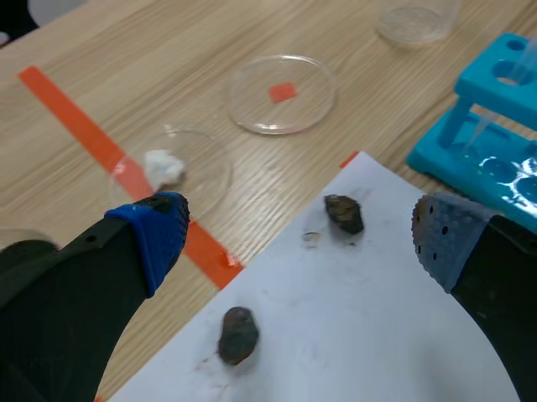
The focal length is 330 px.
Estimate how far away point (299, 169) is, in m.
0.235
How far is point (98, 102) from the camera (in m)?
0.295
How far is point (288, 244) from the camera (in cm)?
20.5
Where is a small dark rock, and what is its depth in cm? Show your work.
Location: (239, 337)
Opposite edges: (233, 365), (245, 308)
Size in pixels = √((245 - 233)² + (365 - 308)²) = 58 px
Real size ≈ 2.8 cm
Distance = focal length × real size / size in pixels = 330 × 2.8 / 58 = 15.9 cm
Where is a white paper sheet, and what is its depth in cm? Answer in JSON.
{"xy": [358, 326], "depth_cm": 17.7}
